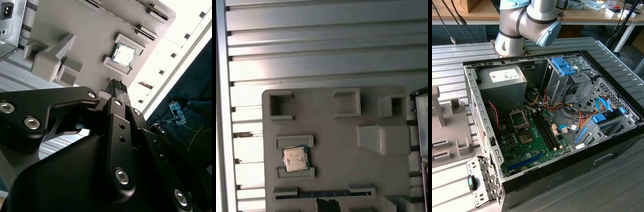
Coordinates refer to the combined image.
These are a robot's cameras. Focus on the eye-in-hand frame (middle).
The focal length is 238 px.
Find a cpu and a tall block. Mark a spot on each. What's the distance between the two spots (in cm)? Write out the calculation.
Cpu: pixel (295, 158), depth ~ 34.5 cm
Tall block: pixel (382, 139), depth ~ 22.4 cm
Difference in the image plane ~ 9.7 cm
Depth difference = 34.5 - 22.4 = 12.1 cm
Straight-line distance = sqrt(difference in the image plane**2 + depth difference**2) = sqrt(9.7**2 + 12.1**2) = 15.5 cm
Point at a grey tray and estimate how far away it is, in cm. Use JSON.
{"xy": [324, 122], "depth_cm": 36.0}
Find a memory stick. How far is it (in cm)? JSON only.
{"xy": [318, 193], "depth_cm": 34.8}
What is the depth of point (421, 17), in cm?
37.5
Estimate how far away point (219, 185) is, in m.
0.360
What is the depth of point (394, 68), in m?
0.372
